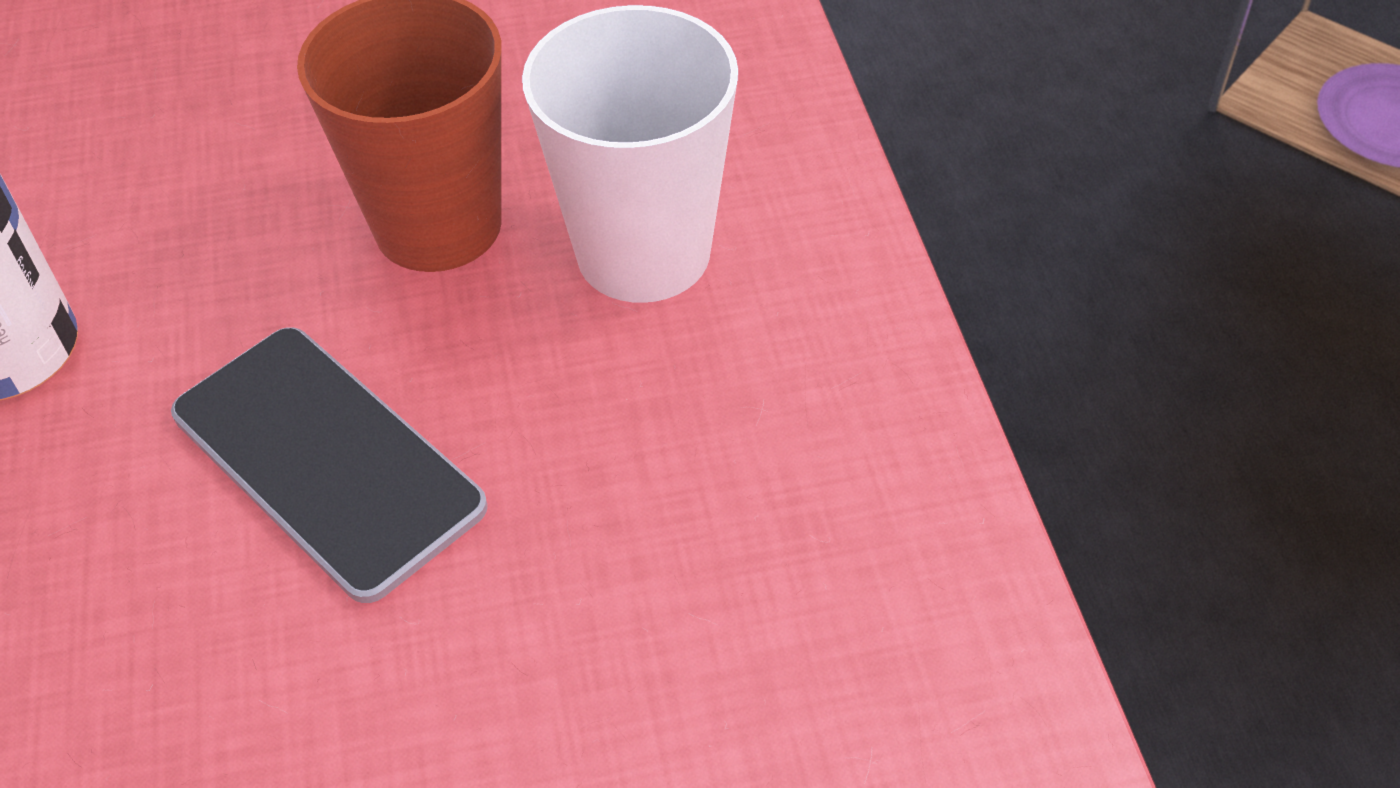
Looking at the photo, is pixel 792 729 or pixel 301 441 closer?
pixel 792 729

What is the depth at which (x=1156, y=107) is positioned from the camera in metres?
2.164

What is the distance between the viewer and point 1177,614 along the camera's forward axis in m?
1.662

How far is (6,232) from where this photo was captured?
630mm

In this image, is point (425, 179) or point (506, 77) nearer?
point (425, 179)

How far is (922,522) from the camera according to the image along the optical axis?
2.067ft

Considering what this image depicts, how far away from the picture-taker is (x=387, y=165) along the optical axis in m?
0.656

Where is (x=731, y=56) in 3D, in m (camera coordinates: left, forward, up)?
(-0.013, 0.647, 0.143)

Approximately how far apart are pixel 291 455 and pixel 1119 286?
1.499 metres

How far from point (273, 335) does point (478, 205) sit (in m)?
0.110

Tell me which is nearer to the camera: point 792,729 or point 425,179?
point 792,729

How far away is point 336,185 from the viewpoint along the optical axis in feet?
2.496

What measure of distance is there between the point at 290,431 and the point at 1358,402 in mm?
1524

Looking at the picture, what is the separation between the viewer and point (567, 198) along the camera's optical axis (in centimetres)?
66.2

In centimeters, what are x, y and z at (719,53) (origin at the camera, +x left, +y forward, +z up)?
(-0.8, 65.6, 14.6)

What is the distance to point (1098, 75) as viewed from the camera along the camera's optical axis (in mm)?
2209

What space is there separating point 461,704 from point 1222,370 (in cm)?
148.6
